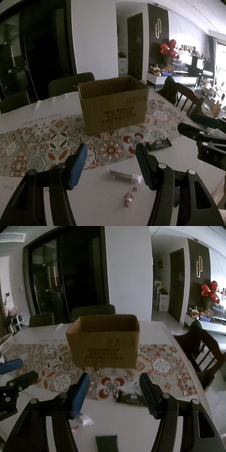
Along the camera's viewing axis, the brown cardboard box at pixel (x=114, y=104) is 32.8 cm out.
Out of the long silver-grey wrapped bar at pixel (x=123, y=176) and the surface at (x=167, y=122), the one further from the camera is the surface at (x=167, y=122).
Seen from the camera, the dark flat packet at pixel (x=159, y=144) lies at a depth of 31.8 cm.
From where the picture was taken, the surface at (x=21, y=102) is about 60.7 cm away.
